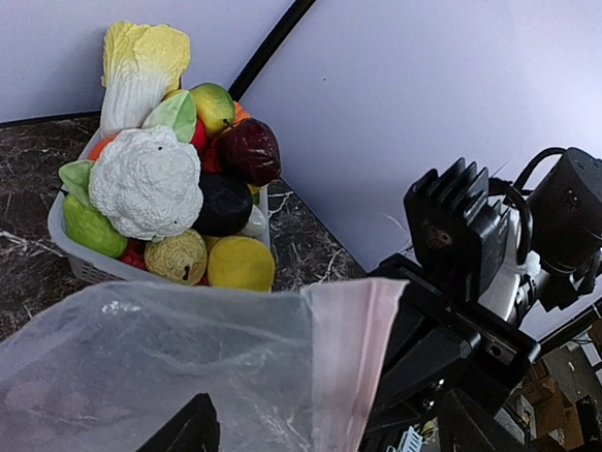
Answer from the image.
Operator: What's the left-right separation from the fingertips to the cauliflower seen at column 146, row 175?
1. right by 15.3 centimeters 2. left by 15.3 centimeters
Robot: 2. left by 15.3 centimeters
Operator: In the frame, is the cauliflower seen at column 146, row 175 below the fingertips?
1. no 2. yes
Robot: 1. no
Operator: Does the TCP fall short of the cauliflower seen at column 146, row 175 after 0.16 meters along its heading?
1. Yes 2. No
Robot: 1. Yes
